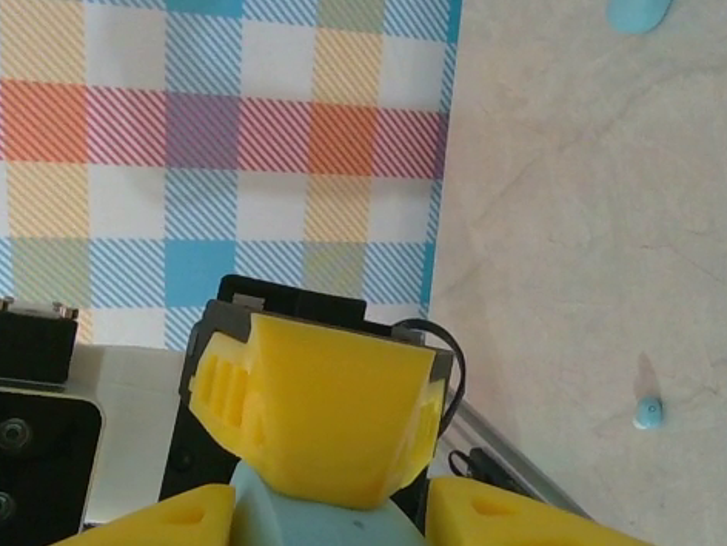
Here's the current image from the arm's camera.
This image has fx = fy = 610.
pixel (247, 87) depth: 72.3 centimetres
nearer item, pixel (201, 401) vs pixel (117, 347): pixel (201, 401)
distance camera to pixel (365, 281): 83.0 centimetres
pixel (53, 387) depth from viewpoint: 15.0 centimetres
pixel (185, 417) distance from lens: 16.1 centimetres
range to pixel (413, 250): 84.2 centimetres
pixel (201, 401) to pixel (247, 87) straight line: 65.4 centimetres
